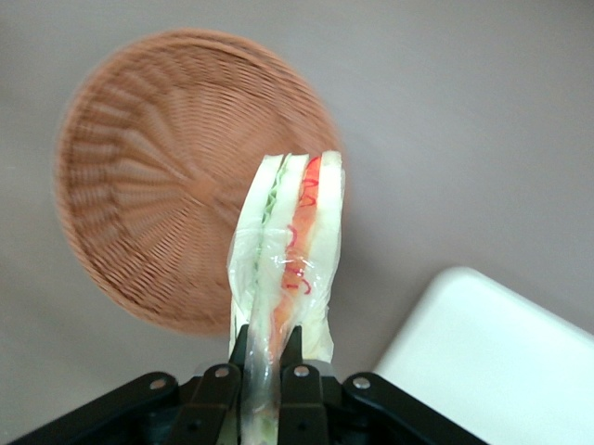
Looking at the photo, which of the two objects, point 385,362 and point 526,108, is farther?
point 385,362

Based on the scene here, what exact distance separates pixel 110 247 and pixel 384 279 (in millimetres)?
300

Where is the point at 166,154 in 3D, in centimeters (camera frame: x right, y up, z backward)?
(-14.3, 7.9, -38.7)

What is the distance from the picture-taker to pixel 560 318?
0.377m

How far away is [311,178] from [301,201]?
16 mm

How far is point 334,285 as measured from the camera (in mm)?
398

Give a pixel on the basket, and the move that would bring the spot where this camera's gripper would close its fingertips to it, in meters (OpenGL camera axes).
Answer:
(159, 185), offset (-0.142, 0.098, -0.230)

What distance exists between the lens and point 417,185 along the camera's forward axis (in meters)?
0.373

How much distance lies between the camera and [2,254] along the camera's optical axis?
438 mm

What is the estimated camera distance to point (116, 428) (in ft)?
0.303

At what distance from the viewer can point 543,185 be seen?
36.0 cm

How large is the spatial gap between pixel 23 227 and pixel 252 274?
1.370 ft

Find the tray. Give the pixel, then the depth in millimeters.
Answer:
(501, 372), 391 millimeters

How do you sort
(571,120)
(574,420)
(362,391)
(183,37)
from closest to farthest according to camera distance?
(362,391) < (183,37) < (571,120) < (574,420)

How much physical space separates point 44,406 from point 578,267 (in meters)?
0.653

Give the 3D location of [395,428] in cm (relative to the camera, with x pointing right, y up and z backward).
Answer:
(2.5, -5.1, -9.1)

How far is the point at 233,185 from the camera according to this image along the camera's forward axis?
0.384 meters

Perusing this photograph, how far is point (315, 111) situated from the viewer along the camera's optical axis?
319 mm

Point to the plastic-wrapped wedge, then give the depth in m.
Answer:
[292,251], 0.155 m

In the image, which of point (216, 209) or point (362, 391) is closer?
point (362, 391)
